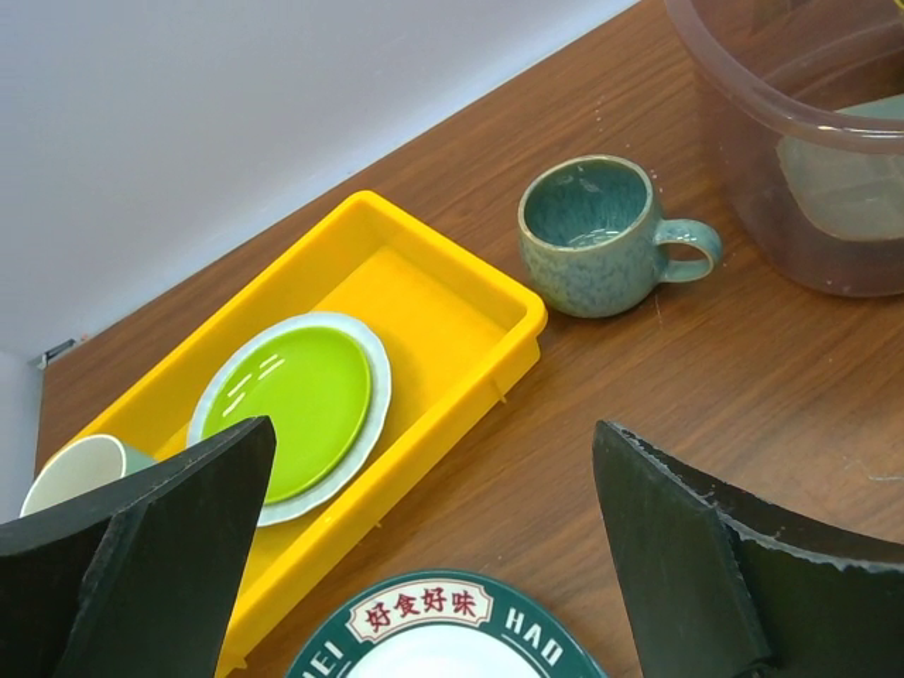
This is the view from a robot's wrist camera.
**Question:** Going to the grey-green ceramic mug and then back again, does the gripper move rightward first, in the camera's view?
**Answer:** Yes

**Question:** If I tell the robot to shift its gripper rightward in the camera frame, will that help it reach the grey-green ceramic mug?
**Answer:** Yes

